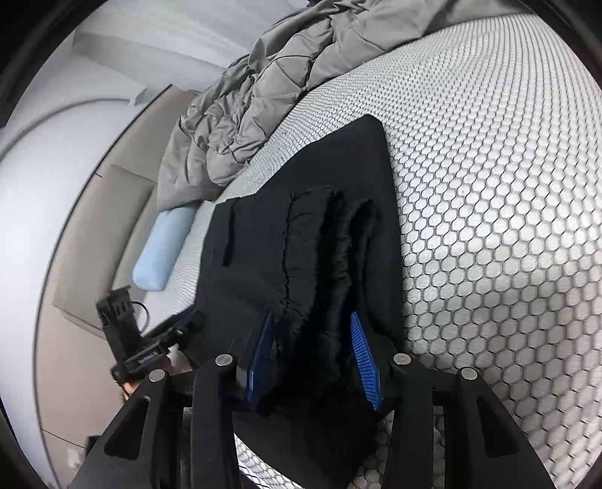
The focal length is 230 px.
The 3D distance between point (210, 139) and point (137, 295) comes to 97 centimeters.
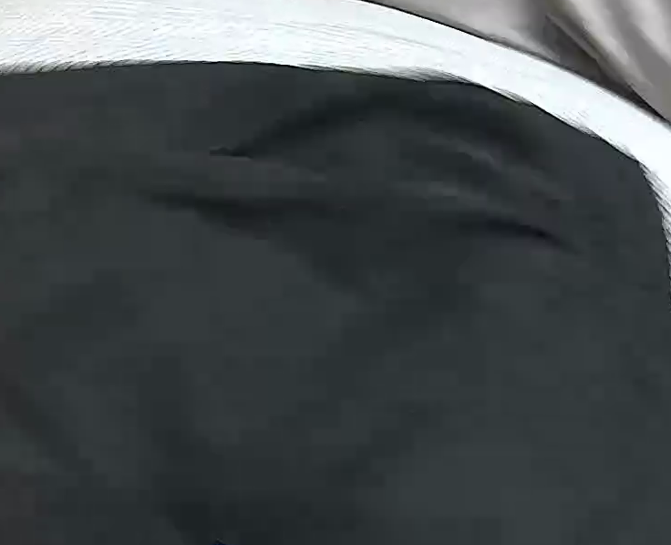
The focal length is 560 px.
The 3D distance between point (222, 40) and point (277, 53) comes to 5 centimeters.
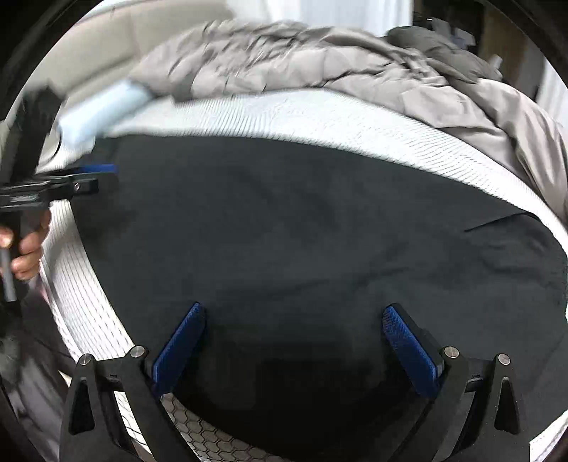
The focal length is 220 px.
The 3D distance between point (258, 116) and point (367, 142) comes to 25 centimeters.
